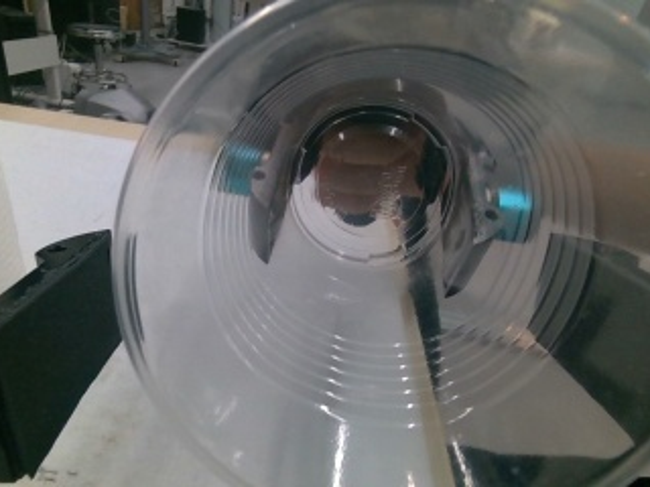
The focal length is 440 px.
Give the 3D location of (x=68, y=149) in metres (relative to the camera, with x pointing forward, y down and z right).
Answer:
(0.467, -0.106, -0.289)

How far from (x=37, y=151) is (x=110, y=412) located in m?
0.38

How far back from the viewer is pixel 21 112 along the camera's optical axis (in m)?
0.55

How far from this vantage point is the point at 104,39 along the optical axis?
2968mm

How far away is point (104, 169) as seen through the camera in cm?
44.0

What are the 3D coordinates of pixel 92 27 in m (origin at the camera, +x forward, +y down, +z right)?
(2.890, -1.504, -1.613)

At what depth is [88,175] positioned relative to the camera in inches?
16.55

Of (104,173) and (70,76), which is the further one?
(70,76)

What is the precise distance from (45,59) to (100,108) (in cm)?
65.7

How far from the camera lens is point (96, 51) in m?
2.99

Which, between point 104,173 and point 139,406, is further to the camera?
point 104,173

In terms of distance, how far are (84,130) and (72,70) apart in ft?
9.53

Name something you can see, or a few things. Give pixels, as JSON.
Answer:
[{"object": "cup", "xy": [405, 252]}]

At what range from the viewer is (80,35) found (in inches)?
112.78

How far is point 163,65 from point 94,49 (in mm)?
549

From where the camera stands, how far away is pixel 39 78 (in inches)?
97.53

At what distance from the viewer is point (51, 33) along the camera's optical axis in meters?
2.38

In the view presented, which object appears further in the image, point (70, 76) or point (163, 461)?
point (70, 76)
